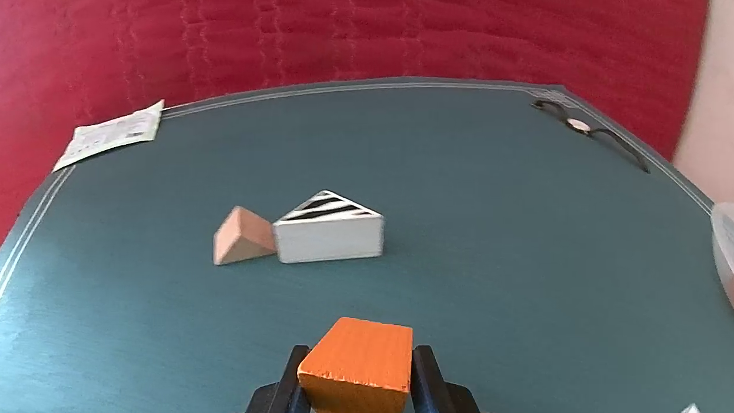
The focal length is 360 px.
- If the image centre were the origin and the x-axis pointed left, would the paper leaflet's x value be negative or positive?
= positive
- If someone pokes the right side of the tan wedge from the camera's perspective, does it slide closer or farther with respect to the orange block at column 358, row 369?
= farther
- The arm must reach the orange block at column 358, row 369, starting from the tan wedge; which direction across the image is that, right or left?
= right
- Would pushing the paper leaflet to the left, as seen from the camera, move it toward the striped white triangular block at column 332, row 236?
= no
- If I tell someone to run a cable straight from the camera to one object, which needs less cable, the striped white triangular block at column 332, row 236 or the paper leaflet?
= the striped white triangular block
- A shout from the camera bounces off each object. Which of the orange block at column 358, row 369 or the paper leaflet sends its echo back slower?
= the paper leaflet
